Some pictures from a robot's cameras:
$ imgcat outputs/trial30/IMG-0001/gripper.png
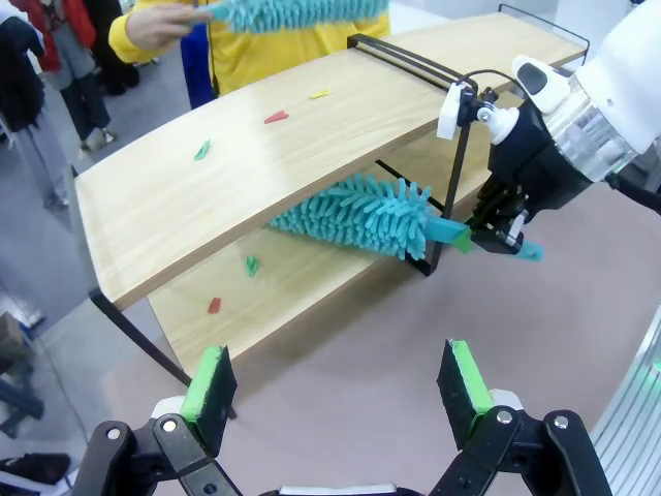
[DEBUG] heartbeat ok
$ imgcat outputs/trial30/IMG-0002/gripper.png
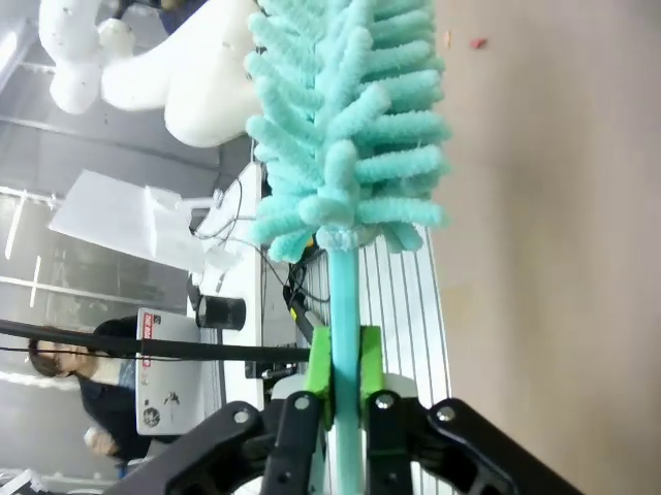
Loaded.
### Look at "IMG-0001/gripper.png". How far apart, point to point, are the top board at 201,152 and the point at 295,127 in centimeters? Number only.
9.4

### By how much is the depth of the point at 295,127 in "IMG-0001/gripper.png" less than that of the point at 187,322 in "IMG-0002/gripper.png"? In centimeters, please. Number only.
66.1

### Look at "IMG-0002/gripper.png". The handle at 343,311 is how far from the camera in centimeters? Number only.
12.2

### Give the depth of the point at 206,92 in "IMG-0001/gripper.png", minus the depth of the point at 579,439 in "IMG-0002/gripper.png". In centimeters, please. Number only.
206.3

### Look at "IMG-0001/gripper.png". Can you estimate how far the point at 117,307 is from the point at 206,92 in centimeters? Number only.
242.4

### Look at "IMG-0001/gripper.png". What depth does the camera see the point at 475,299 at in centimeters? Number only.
60.9

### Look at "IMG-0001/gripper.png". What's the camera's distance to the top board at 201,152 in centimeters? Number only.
34.1

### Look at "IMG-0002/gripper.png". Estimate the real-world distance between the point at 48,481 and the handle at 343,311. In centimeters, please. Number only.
258.9

